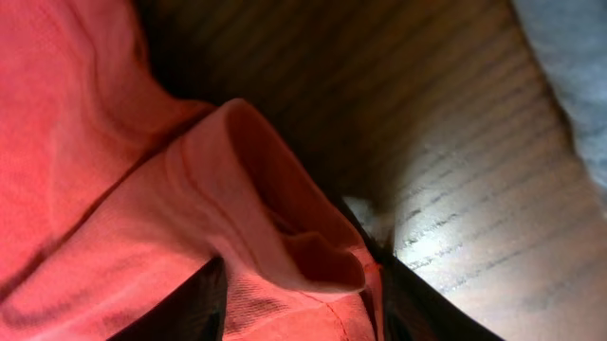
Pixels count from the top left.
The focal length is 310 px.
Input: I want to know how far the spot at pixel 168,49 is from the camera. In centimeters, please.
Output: 6.8 cm
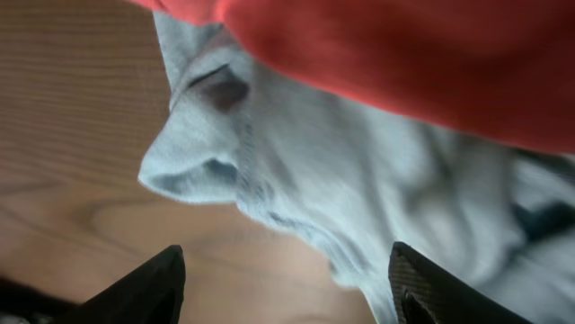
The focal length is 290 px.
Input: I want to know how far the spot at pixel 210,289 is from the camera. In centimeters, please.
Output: 23.8 cm
